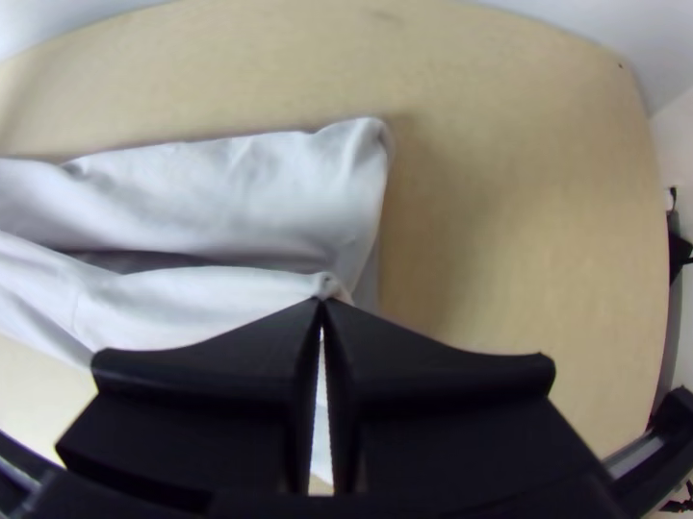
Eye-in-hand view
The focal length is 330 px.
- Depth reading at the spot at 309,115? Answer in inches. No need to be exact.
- about 9 in
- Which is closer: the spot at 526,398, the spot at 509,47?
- the spot at 526,398
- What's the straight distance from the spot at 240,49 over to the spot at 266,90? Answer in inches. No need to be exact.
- about 2 in
